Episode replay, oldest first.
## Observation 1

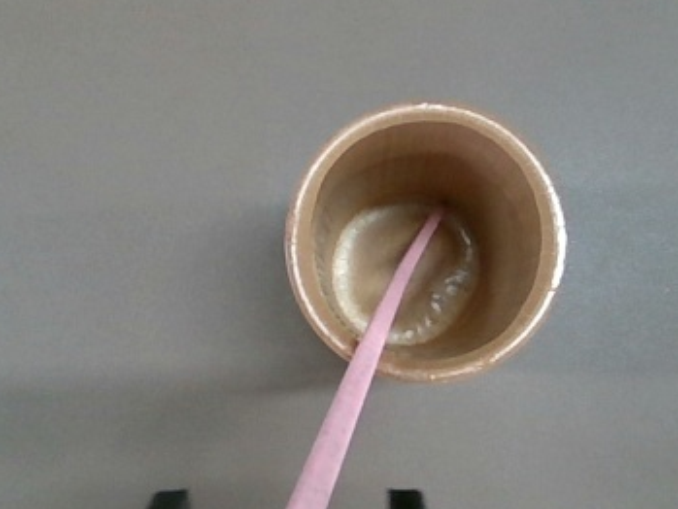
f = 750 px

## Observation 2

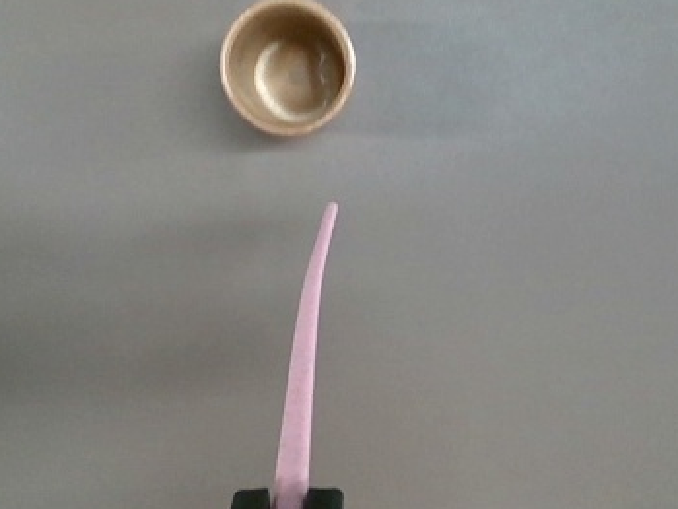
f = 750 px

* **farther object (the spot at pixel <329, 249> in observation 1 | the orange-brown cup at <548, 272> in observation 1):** spot at pixel <329, 249> in observation 1
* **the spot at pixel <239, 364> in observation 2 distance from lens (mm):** 600
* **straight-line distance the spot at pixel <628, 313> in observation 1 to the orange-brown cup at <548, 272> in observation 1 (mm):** 139
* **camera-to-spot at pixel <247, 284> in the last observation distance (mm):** 589
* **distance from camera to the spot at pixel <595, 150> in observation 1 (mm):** 328
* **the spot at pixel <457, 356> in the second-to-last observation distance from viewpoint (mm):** 208
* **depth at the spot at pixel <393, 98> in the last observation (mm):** 562
